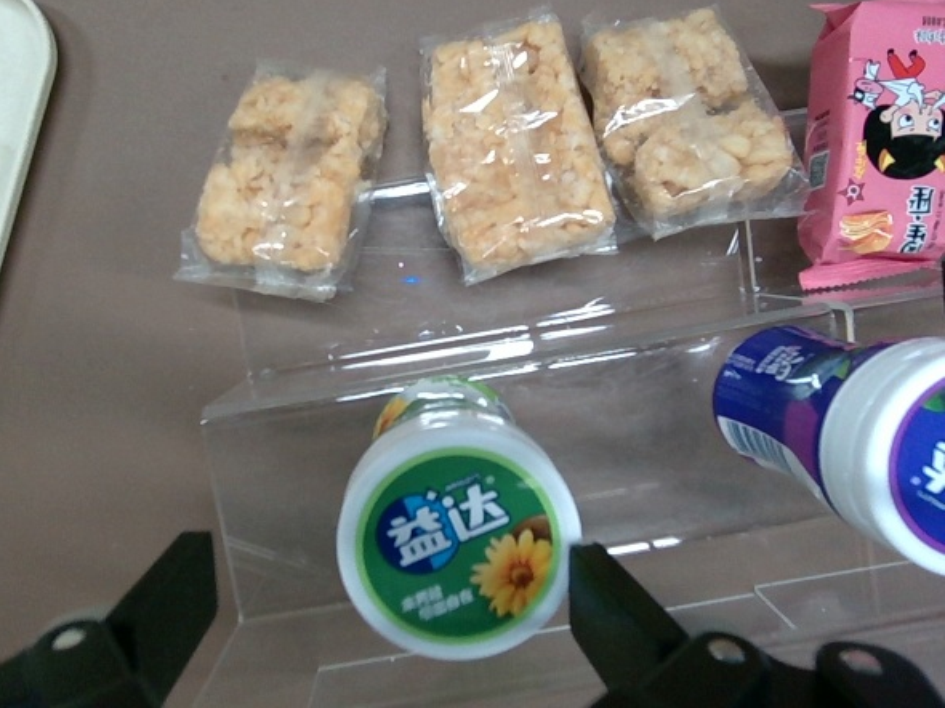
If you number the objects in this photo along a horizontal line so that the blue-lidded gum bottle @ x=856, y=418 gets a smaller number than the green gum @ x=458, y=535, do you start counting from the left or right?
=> Right.
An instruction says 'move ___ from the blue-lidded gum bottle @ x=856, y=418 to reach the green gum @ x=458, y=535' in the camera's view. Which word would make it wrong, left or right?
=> Right.
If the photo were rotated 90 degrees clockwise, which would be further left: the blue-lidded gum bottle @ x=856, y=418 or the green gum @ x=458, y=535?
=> The green gum.
